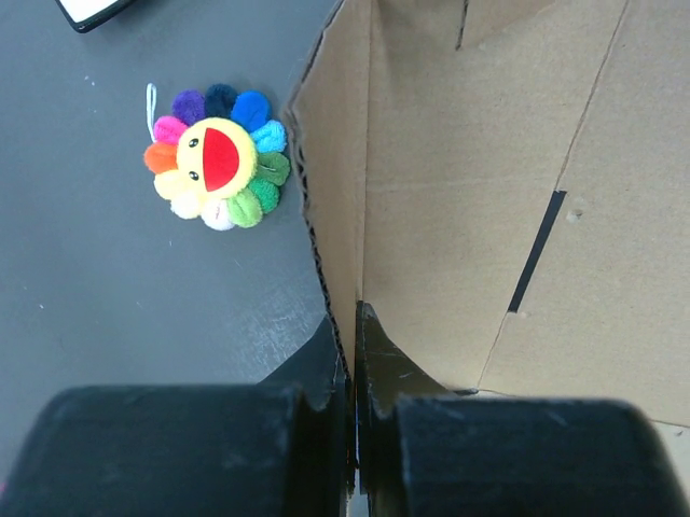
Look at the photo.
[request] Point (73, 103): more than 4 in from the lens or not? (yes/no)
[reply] Yes.
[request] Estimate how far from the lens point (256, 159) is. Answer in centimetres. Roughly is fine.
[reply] Roughly 21 cm from the viewpoint.
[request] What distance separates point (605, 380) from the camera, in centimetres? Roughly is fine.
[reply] Around 20 cm.
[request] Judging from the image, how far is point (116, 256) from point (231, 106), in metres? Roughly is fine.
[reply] Around 0.11 m.
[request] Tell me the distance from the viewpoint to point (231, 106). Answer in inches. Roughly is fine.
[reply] Its depth is about 8 in.
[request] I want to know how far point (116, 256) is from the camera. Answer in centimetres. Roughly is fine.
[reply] Roughly 24 cm from the viewpoint.
